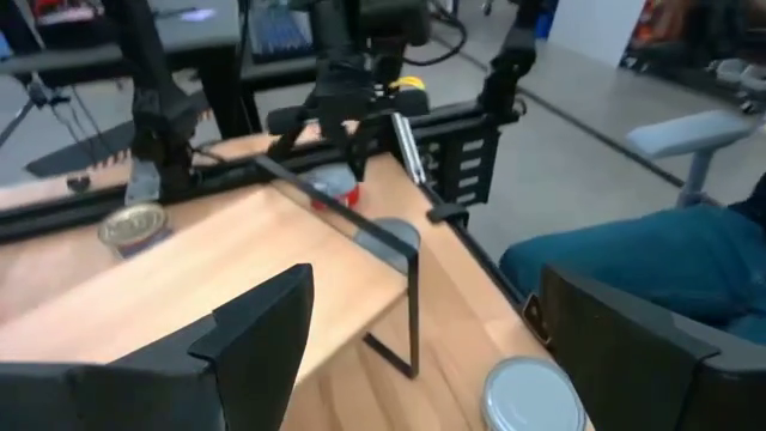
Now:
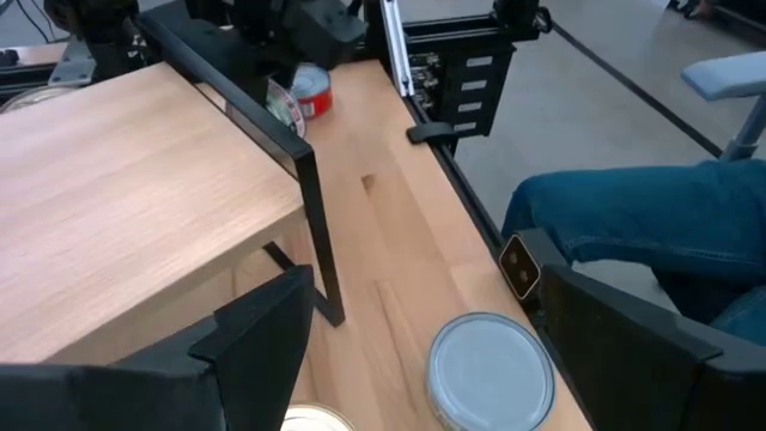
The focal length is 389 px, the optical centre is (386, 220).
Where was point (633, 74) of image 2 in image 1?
[601, 127]
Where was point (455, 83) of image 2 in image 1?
[454, 164]
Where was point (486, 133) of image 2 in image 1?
[485, 200]
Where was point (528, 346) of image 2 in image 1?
[558, 380]
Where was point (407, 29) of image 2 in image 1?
[412, 127]
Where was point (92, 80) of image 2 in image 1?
[164, 195]
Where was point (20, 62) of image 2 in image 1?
[93, 185]
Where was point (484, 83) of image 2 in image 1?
[478, 161]
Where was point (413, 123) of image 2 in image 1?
[430, 206]
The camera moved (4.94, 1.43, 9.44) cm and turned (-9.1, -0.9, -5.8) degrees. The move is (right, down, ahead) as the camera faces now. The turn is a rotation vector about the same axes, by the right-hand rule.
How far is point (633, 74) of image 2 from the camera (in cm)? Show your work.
In image 1: (601, 127)
Lens distortion: small
Corrected for the turn = (601, 127) rotated by (9.1, 0.9, 5.8) degrees = (632, 82)
Shift in y = 82 - 74 = 8 px, too small to triangulate
Depth by eye ≈ 213.0 cm
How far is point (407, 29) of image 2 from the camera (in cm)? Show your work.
In image 1: (412, 127)
Lens distortion: small
Corrected for the turn = (412, 127) rotated by (9.1, 0.9, 5.8) degrees = (433, 62)
Shift in y = 62 - 29 = 33 px
Pixels from centre = 62 - 220 = -158 px
Depth = (focal length * move down - pixels from centre * move ahead) / shift = (389 * 1.43 - (-158) * 9.44) / 33 = (556.27 - (-1491.52)) / 33 = 2047.79 / 33 = 62.1 cm
